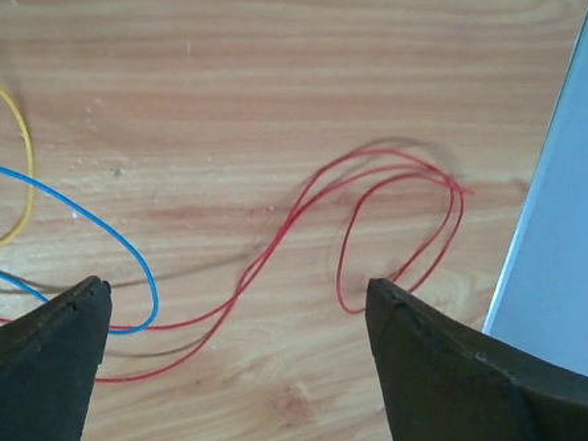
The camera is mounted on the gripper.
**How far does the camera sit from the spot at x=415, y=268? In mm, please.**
It's about 337 mm away.

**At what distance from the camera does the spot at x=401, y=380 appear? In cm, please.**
Its depth is about 11.9 cm.

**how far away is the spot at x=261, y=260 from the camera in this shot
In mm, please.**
Roughly 276 mm from the viewpoint.

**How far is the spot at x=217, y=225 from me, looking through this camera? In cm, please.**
The spot at x=217, y=225 sits about 25.4 cm away.

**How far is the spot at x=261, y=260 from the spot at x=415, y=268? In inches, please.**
My estimate is 4.4 in.

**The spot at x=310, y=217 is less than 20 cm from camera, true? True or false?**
false

